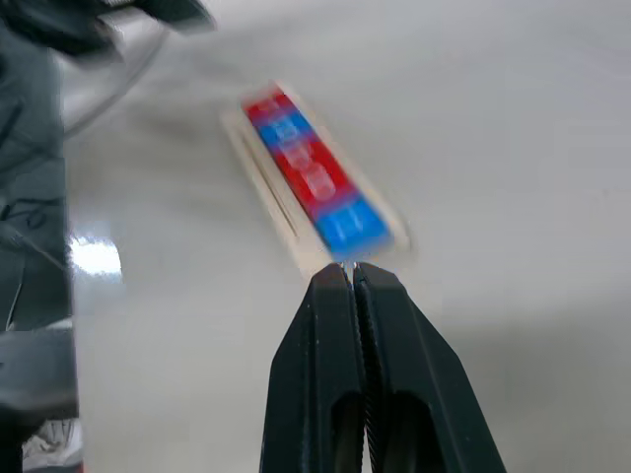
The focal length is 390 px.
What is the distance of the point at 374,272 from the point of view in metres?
0.09

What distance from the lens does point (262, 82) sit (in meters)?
0.30

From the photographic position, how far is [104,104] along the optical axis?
33.1 cm

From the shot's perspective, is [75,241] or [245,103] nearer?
[75,241]

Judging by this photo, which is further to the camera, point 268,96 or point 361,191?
point 268,96

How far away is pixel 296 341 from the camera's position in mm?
70

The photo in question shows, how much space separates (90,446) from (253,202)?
0.15 meters

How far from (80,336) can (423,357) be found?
0.21 m

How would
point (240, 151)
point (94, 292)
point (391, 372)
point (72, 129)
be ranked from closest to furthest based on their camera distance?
point (391, 372) < point (94, 292) < point (240, 151) < point (72, 129)

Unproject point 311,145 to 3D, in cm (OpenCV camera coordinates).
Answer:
(0.0, -5.9, 25.1)

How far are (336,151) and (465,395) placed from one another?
0.20 metres

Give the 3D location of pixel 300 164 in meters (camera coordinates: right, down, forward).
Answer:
(-0.006, -0.045, 0.244)

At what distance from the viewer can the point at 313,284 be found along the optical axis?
8.1cm

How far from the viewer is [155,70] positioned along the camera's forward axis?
0.35 m

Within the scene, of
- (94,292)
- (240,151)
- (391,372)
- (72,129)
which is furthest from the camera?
(72,129)

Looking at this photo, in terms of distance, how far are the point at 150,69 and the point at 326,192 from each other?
0.23 meters

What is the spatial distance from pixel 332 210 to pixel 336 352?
0.523ft

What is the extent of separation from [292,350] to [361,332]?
15 mm

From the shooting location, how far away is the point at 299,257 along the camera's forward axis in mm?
207

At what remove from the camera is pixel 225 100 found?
30.2cm

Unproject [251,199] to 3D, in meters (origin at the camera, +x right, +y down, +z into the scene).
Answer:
(-0.036, -0.023, 0.239)

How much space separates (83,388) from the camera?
0.19 m
